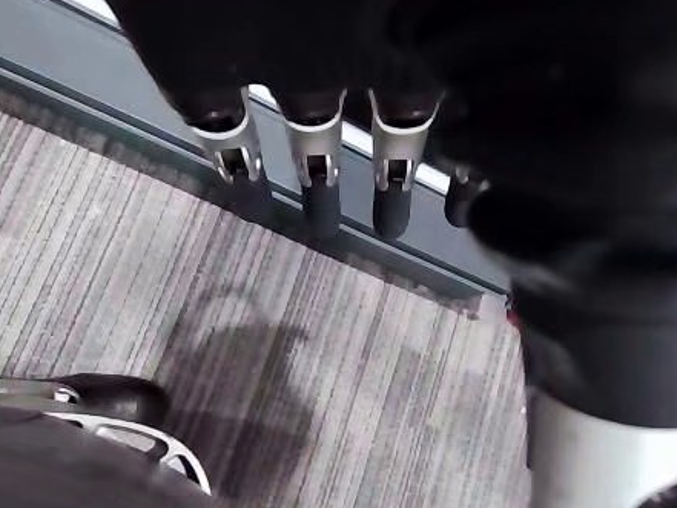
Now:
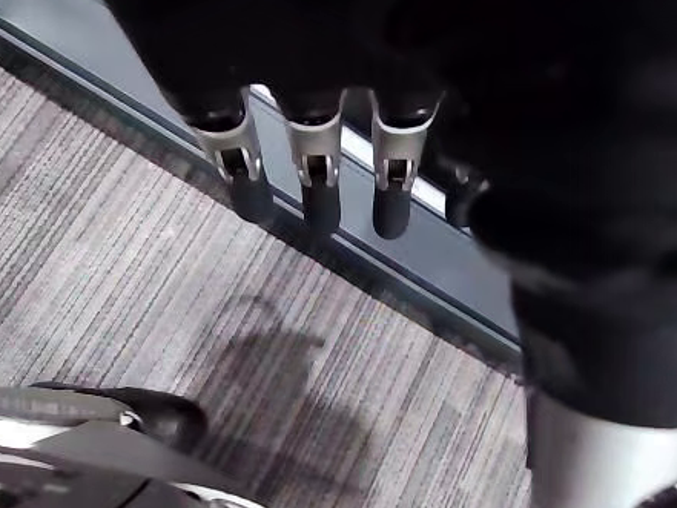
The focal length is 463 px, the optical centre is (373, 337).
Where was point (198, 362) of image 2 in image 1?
[149, 341]
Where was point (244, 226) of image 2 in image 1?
[174, 195]
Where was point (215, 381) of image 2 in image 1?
[170, 357]
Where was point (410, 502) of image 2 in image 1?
[383, 445]
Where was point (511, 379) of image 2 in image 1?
[464, 315]
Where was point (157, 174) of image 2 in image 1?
[71, 151]
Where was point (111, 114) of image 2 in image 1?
[12, 93]
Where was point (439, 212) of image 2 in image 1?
[368, 154]
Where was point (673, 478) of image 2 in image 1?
on the gripper
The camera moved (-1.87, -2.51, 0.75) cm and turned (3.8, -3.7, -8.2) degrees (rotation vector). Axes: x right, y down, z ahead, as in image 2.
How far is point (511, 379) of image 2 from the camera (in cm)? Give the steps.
In image 1: (464, 315)
Lens distortion: small
With the camera's turn undone = (464, 315) rotated by (-3.8, 3.7, 8.2) degrees = (495, 361)
Parallax in y = 361 − 379 = -18 px
Pixels from centre = 361 − 337 = 24 px
Depth = (focal length × move down − pixels from centre × move ahead) / parallax = (463 × (-2.51) − 24 × 0.75) / (-18) = (-1162.13 − 18) / (-18) = -1180.13 / (-18) = 65.6 cm
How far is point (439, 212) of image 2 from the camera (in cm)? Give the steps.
In image 1: (368, 154)
Lens distortion: small
With the camera's turn undone = (368, 154) rotated by (-3.8, 3.7, 8.2) degrees = (421, 191)
Parallax in y = 191 − 212 = -21 px
Pixels from centre = 191 − 337 = -146 px
Depth = (focal length × move down − pixels from centre × move ahead) / parallax = (463 × (-2.51) − (-146) × 0.75) / (-21) = (-1162.13 − (-109.5)) / (-21) = -1052.63 / (-21) = 50.1 cm
